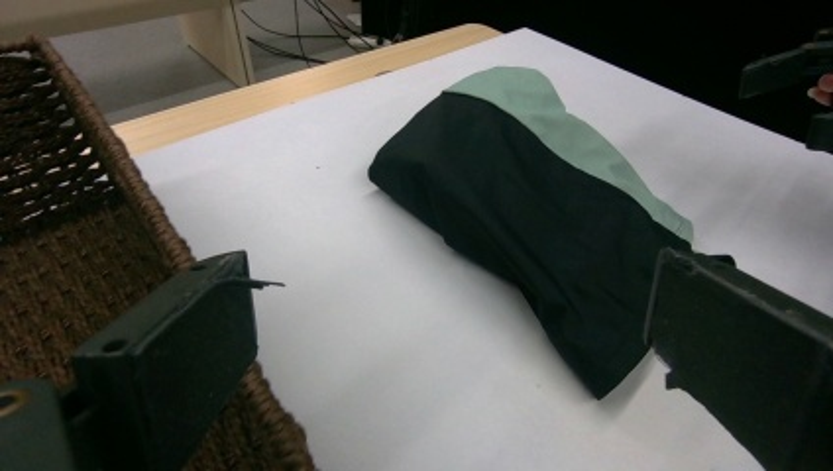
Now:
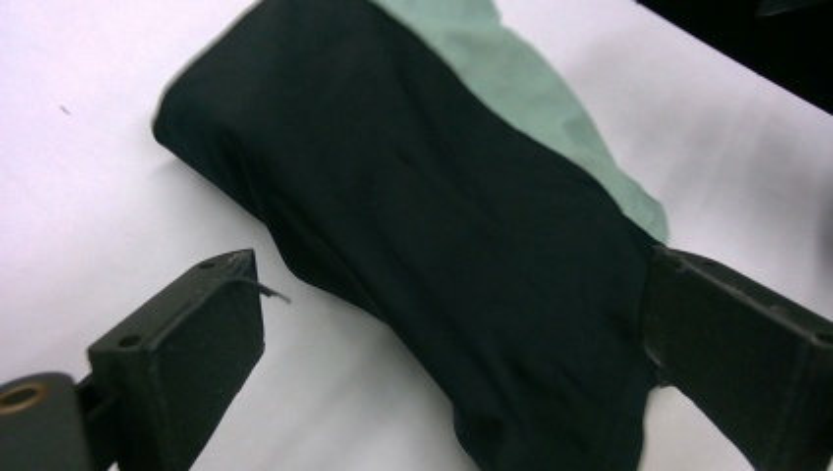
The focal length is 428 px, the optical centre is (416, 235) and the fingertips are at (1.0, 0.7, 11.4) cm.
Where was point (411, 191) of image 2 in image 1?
[515, 196]
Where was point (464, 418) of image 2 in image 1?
[544, 307]
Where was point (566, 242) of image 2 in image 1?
[612, 228]
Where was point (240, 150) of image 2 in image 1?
[423, 175]
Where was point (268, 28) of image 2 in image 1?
[434, 118]
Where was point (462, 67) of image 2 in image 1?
[541, 134]
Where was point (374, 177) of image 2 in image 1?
[494, 188]
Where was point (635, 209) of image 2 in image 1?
[663, 218]
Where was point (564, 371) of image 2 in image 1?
[608, 292]
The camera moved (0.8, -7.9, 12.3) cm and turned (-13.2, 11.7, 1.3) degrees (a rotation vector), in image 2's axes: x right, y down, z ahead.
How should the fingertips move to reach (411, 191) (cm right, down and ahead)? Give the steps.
In image 1: (515, 196)
Lens distortion: small
Corrected for the turn = (515, 196) rotated by (13.2, -11.7, -1.3) degrees = (426, 93)
Parallax in y = 93 - 191 = -98 px
Pixels from centre = 93 - 235 = -142 px
Depth = (focal length * move down - pixels from centre * move ahead) / parallax = (428 * (-7.9) - (-142) * 12.3) / (-98) = (-3381.2 - (-1746.6)) / (-98) = -1634.6 / (-98) = 16.7 cm
Right of the camera = (x - centre x) * depth / focal length = (411 - 416) * 16.7 / 428 = -0.2 cm
Down from the camera = (y - centre y) * depth / focal length = (191 - 235) * 16.7 / 428 = -1.7 cm
Offset = (right, down, depth) - fingertips = (-0.2, -1.7, 16.7) - (1.0, 0.7, 11.4) = (-1.2, -2.4, 5.3) cm
Is that point where the fingertips would close? no
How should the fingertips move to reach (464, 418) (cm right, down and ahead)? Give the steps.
In image 1: (544, 307)
Lens distortion: small
Corrected for the turn = (544, 307) rotated by (13.2, -11.7, -1.3) degrees = (452, 205)
Parallax in y = 205 - 418 = -213 px
Pixels from centre = 205 - 235 = -30 px
Depth = (focal length * move down - pixels from centre * move ahead) / parallax = (428 * (-7.9) - (-30) * 12.3) / (-213) = (-3381.2 - (-369)) / (-213) = -3012.2 / (-213) = 14.1 cm
Right of the camera = (x - centre x) * depth / focal length = (464 - 416) * 14.1 / 428 = 1.6 cm
Down from the camera = (y - centre y) * depth / focal length = (418 - 235) * 14.1 / 428 = 6.0 cm
Offset = (right, down, depth) - fingertips = (1.6, 6.0, 14.1) - (1.0, 0.7, 11.4) = (0.6, 5.3, 2.7) cm
Is that point where the fingertips would close? no
